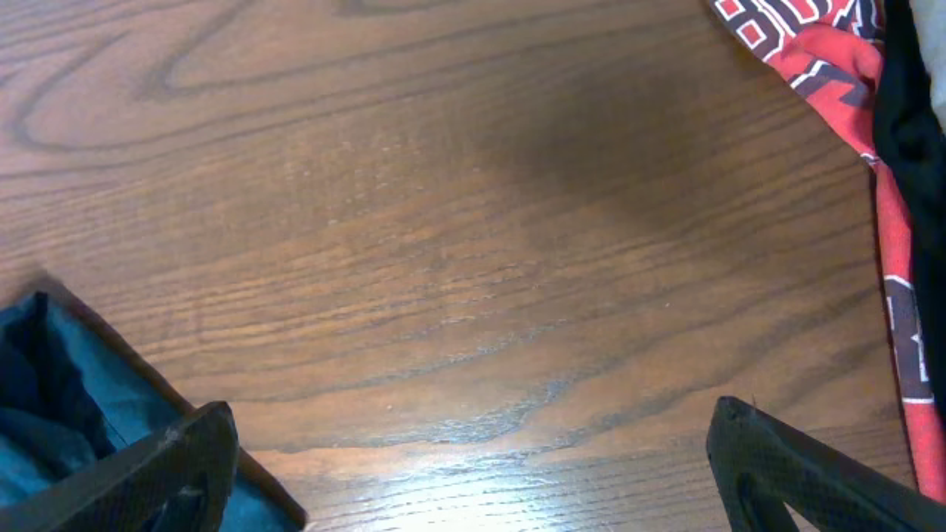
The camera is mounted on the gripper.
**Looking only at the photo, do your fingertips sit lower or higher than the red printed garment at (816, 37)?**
The fingertips are lower in the photo.

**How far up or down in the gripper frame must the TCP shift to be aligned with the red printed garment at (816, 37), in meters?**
Shift 0.075 m up.

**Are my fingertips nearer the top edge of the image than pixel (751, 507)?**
Yes.

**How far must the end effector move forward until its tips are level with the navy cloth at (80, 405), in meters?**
0.141 m in the pointing direction.

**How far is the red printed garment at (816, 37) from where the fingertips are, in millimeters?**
Something like 218 mm.

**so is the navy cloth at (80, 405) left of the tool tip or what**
Yes

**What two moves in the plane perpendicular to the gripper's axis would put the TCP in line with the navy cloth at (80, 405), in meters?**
The gripper should go 0.224 m left and 0.116 m down.

